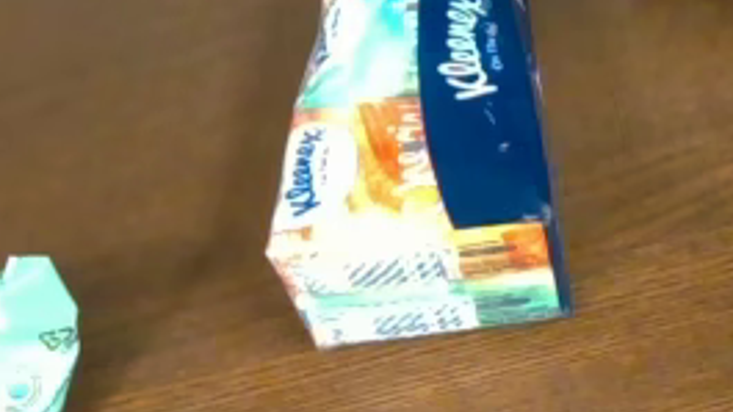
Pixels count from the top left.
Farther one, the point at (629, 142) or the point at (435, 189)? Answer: The point at (629, 142)
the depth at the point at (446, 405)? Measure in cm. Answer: ~25.4 cm
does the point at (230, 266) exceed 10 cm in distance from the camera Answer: Yep
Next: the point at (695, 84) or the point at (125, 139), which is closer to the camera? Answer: The point at (695, 84)
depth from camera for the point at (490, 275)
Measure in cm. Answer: ~23.9 cm
